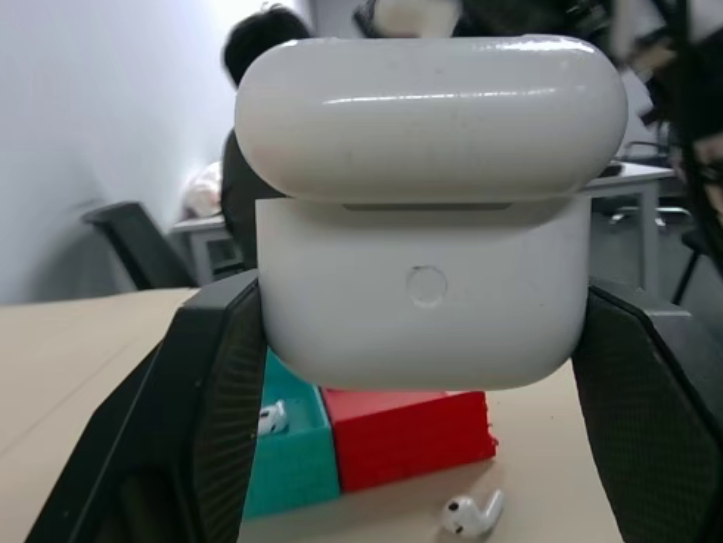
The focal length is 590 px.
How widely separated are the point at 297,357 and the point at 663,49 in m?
0.233

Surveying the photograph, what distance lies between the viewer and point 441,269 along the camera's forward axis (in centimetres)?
8.1

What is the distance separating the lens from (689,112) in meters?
0.251

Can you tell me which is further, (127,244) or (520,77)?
(127,244)

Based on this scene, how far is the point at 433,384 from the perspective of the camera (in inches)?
3.41

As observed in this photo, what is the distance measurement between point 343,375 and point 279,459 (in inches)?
7.28

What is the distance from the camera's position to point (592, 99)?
70 millimetres

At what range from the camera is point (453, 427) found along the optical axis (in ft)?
0.883

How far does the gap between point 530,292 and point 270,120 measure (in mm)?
42

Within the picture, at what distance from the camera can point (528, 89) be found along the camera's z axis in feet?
0.227

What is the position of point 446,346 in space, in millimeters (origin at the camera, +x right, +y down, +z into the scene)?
(12, 11, 83)

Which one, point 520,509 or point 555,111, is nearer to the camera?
point 555,111

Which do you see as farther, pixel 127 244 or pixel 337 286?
pixel 127 244

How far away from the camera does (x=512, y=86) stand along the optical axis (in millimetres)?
69

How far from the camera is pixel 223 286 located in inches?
3.50

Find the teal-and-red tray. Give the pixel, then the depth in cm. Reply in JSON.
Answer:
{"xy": [391, 437], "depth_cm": 26.4}

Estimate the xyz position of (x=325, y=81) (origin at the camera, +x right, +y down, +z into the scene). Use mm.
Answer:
(-5, -23, 71)
